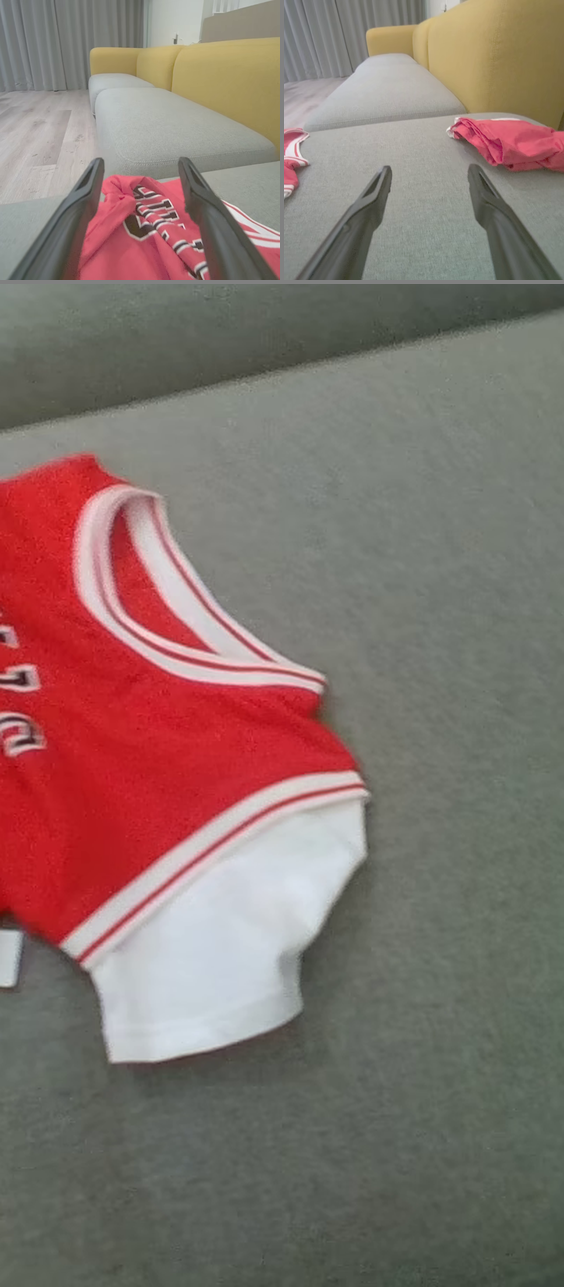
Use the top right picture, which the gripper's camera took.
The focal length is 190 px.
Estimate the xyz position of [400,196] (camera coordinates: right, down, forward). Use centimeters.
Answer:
(-2.8, 6.8, 22.6)

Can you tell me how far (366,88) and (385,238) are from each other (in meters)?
0.721

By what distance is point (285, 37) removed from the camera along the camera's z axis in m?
3.100

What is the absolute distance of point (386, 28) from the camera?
2.569m

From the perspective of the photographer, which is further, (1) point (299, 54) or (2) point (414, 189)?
(1) point (299, 54)

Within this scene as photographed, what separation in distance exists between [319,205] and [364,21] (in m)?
3.652

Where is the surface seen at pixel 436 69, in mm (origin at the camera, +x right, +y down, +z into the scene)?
(80, -442, 1242)

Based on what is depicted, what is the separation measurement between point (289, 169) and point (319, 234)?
4.74 inches

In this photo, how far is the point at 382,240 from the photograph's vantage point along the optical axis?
178 mm

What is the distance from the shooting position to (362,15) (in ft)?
10.326

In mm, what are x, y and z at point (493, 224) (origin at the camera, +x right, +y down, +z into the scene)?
(27, 33, 71)

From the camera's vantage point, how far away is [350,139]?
1.211 feet

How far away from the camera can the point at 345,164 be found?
0.934 ft

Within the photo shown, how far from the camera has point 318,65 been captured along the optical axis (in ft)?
10.989

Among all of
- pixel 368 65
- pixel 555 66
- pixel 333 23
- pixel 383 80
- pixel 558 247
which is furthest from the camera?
pixel 333 23

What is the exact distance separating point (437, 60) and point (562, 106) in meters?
0.781

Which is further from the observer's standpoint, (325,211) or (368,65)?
(368,65)

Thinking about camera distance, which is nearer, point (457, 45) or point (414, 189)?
point (414, 189)

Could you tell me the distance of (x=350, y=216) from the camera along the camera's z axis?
71mm

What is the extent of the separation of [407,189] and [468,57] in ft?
1.898

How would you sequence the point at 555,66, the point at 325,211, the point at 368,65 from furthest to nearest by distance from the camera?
the point at 368,65 → the point at 555,66 → the point at 325,211

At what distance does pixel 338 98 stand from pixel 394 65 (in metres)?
0.817

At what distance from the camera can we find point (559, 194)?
223 millimetres
